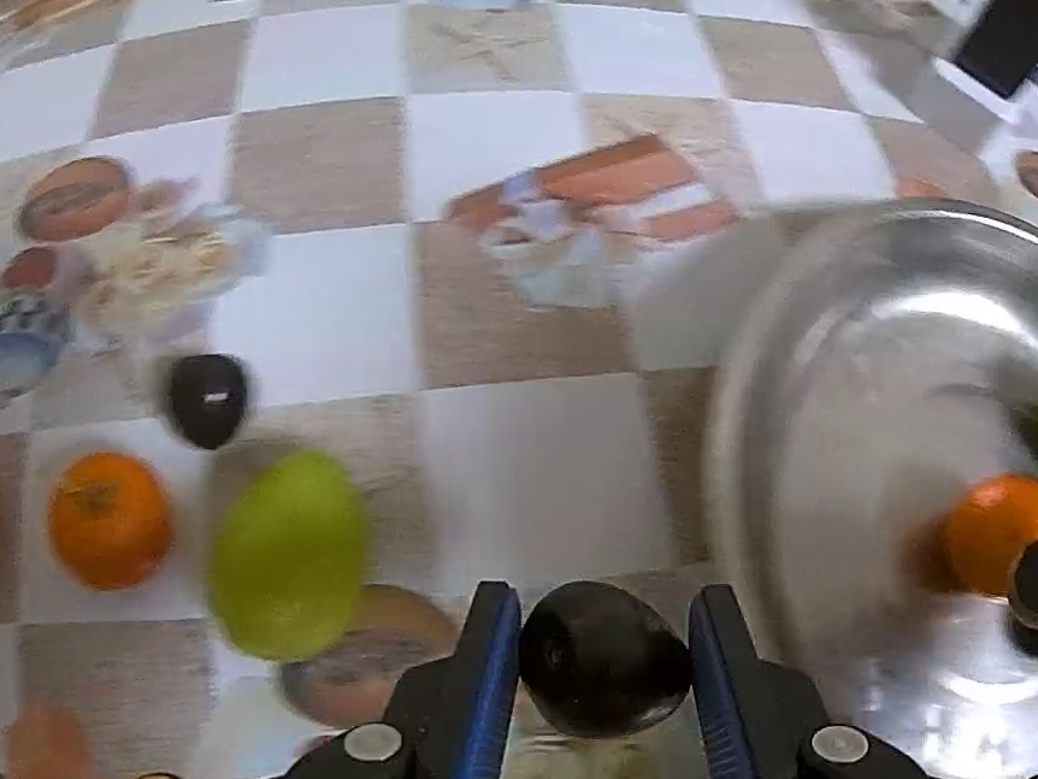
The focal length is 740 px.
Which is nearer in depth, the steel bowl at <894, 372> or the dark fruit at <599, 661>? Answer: The dark fruit
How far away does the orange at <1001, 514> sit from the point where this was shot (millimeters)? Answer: 194 mm
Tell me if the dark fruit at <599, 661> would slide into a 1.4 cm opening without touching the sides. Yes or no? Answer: No
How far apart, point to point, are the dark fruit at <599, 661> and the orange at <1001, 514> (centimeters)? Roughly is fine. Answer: 15 cm
